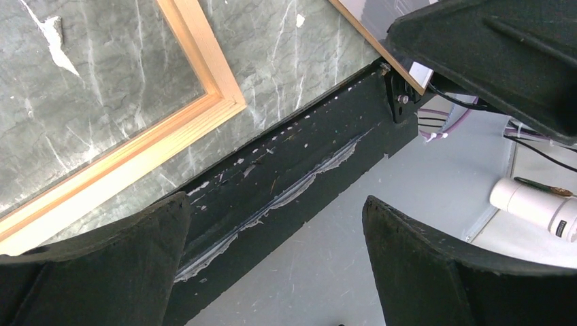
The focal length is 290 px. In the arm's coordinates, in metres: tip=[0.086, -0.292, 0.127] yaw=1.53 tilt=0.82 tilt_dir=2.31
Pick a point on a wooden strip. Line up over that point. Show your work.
Wooden strip: pixel (28, 227)
Spot straight below the gripper: (193, 147)
Gap right in the picture ≈ -0.112 m
Gap up in the picture ≈ -0.035 m
Picture right, in the arm's axes = (cos(yaw), sin(yaw)) = (cos(1.53), sin(1.53)) = (0.041, 0.999)
Picture up, in the arm's axes = (-sin(yaw), cos(yaw)) = (-0.999, 0.041)
Move = gap right · picture right + gap up · picture up = -0.112 · (0.041, 0.999) + (-0.035) · (-0.999, 0.041) = (0.030, -0.113) m
Target = tip + move = (0.086, -0.292) + (0.030, -0.113) = (0.116, -0.405) m
Distance to move = √(0.030² + (-0.113)²) = 0.117 m
Lined up before the move (within 0.02 m)? 0.117 ≥ 0.02, so no
